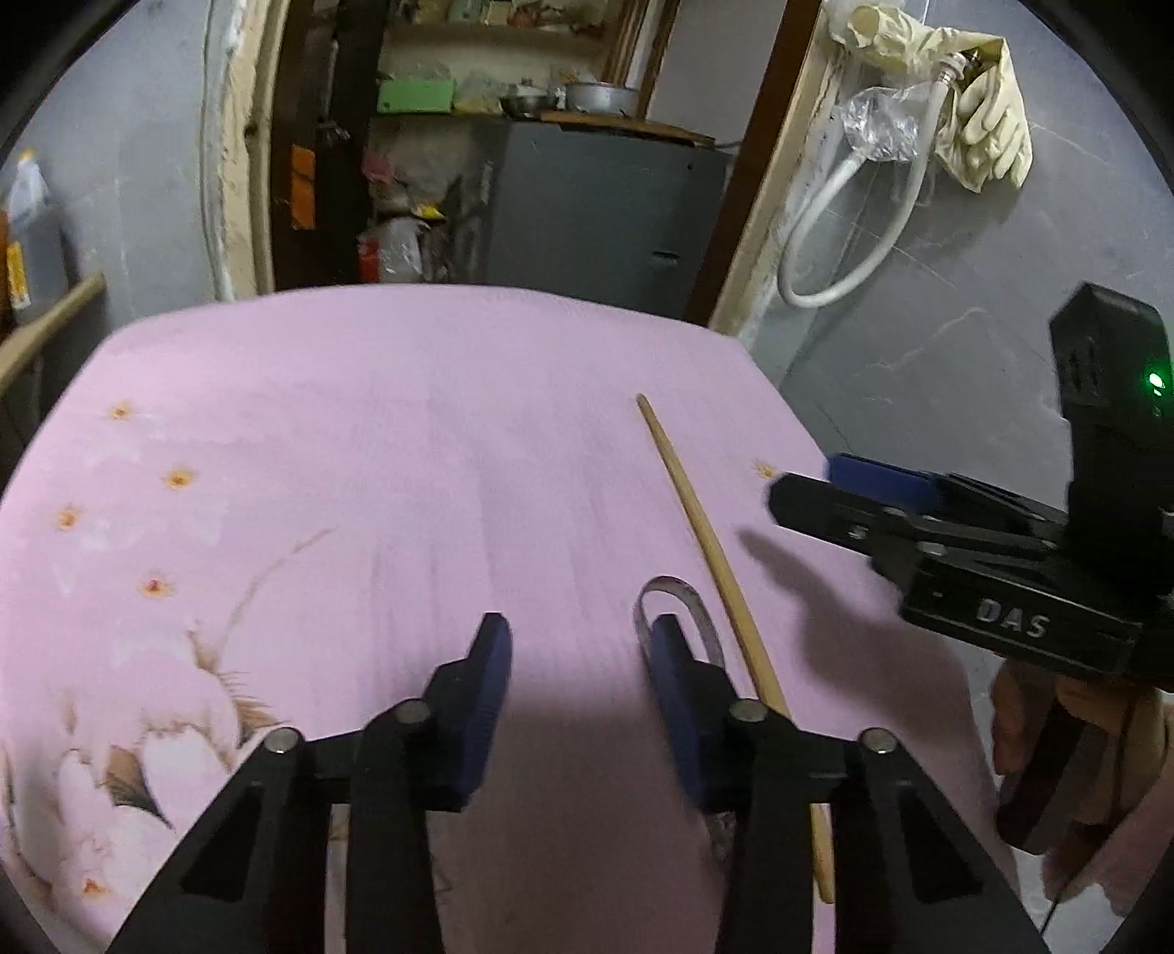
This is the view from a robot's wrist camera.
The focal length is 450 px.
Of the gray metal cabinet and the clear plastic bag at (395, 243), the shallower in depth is the gray metal cabinet.
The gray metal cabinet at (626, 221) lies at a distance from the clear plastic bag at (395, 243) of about 773 mm.
